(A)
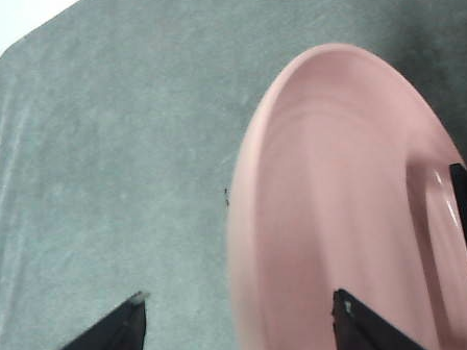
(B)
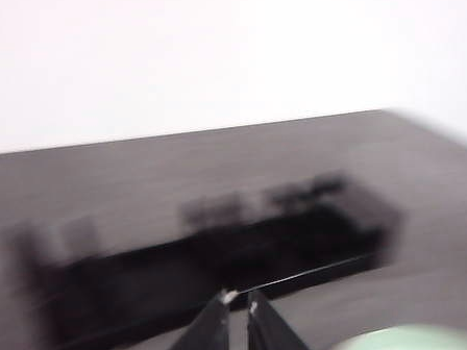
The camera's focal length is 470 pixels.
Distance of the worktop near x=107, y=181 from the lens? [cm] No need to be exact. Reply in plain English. The depth of the worktop near x=107, y=181 is 70 cm.
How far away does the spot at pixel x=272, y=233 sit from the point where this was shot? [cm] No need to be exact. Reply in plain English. From where the picture was taken, the spot at pixel x=272, y=233 is about 62 cm away.
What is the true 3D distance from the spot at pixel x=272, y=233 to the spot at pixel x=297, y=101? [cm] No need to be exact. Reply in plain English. The spot at pixel x=297, y=101 lies at a distance from the spot at pixel x=272, y=233 of about 48 cm.
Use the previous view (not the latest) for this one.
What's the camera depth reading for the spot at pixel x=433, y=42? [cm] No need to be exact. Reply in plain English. The z-distance from the camera to the spot at pixel x=433, y=42 is 32 cm.
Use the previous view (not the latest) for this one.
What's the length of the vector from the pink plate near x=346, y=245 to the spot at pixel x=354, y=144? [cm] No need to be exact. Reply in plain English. In the real scene, the pink plate near x=346, y=245 and the spot at pixel x=354, y=144 are separated by 5 cm, point to point.
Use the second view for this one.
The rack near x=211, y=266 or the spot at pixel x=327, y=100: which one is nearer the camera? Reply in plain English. Comparing the rack near x=211, y=266 and the spot at pixel x=327, y=100, the smaller distance from the camera belongs to the rack near x=211, y=266.
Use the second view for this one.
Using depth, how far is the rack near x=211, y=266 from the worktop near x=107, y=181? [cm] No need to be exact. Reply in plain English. The vector from the rack near x=211, y=266 to the worktop near x=107, y=181 has a length of 25 cm.
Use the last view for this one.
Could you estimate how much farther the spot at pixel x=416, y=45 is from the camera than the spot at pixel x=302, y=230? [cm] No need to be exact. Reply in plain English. The camera's distance to the spot at pixel x=416, y=45 is greater than its distance to the spot at pixel x=302, y=230 by 55 cm.
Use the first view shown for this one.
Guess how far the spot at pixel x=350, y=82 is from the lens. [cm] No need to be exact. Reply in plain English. The camera's distance to the spot at pixel x=350, y=82 comes out to 21 cm.
